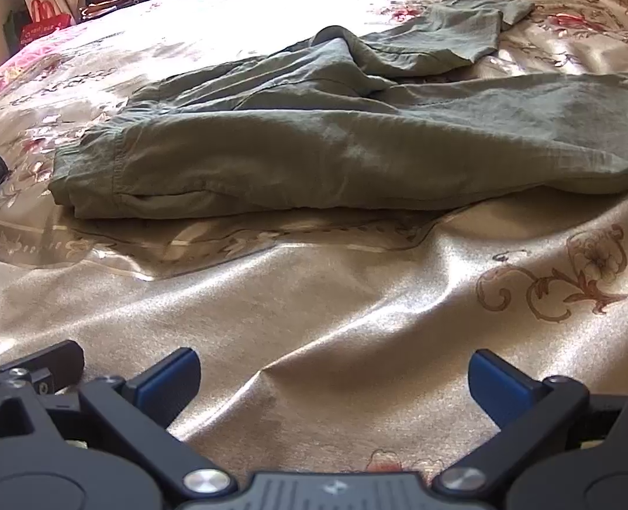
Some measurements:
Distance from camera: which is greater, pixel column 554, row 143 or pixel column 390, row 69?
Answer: pixel column 390, row 69
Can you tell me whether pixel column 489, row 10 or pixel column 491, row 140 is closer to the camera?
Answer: pixel column 491, row 140
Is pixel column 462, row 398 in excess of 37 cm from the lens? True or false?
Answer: false
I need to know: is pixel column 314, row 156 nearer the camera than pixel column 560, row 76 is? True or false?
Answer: true
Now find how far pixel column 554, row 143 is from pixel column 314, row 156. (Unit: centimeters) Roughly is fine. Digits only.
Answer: 14
